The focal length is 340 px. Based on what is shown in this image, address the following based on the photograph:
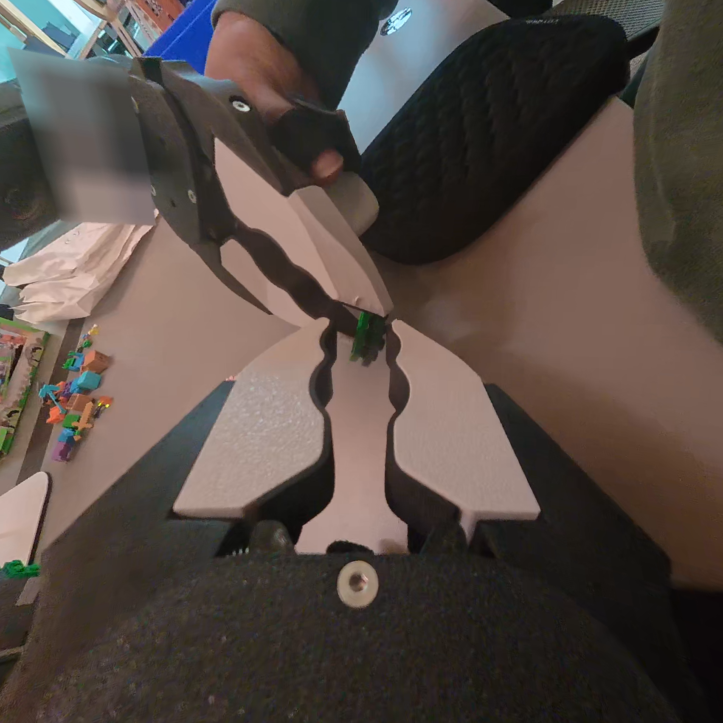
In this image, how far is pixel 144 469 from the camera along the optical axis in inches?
2.75

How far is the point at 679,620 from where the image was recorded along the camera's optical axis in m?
0.098

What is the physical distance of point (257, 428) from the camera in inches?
3.14

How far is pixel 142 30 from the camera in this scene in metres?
0.709

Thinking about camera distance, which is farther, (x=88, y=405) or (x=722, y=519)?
(x=88, y=405)

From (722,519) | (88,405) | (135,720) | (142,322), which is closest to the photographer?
(135,720)

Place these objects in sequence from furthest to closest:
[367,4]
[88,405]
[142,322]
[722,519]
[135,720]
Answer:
1. [142,322]
2. [88,405]
3. [367,4]
4. [722,519]
5. [135,720]

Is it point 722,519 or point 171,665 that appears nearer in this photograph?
point 171,665

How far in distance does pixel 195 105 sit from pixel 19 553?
1.306 feet

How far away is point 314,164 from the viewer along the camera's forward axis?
14.1 cm

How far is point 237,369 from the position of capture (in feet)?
0.857

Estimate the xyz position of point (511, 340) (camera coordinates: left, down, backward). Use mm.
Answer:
(-73, -11, -165)

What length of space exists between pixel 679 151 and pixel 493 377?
4.20 inches

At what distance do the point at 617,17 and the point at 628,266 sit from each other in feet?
0.835

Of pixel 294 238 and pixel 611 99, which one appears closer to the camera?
pixel 294 238

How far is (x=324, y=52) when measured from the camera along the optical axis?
0.570 ft

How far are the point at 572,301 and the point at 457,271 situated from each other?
0.061 metres

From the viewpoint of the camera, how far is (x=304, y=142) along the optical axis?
0.448 feet

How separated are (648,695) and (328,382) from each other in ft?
0.275

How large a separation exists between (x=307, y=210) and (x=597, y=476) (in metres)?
0.146

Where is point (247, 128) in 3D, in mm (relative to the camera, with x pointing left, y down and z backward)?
(40, -83, -117)

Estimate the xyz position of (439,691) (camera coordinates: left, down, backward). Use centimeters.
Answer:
(-0.9, 3.8, -4.1)

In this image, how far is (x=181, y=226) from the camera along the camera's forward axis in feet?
0.585
